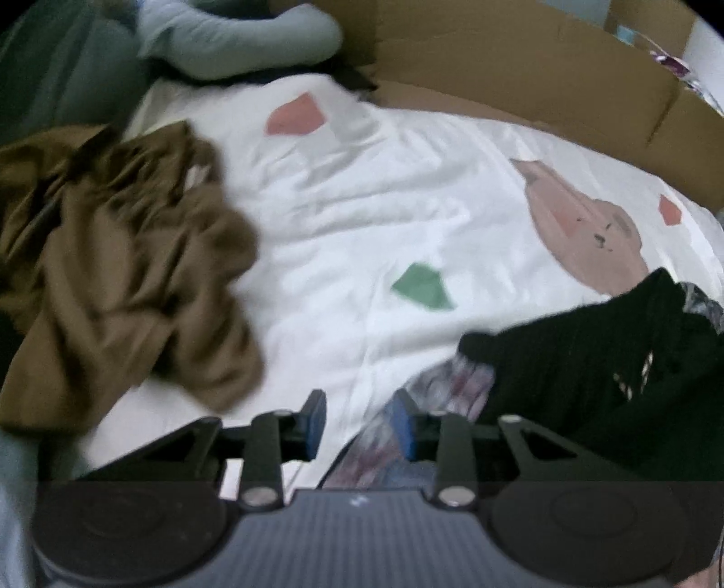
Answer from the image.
[request] Depth comparison between the spot at 161,406 and the spot at 454,427: which is farther?
[reply] spot at 161,406
[request] Where along the depth axis is the spot at 452,302, counting from the camera? Use cm. Just the number.
[reply] 27.4
[request] Does the camera see the spot at 288,312 from a shorter distance than the spot at 405,43? Answer yes or no.
[reply] yes
[request] How far apart, point to point, are the spot at 616,229 and the spot at 288,312? Use cm. Just the number.
[reply] 40.5
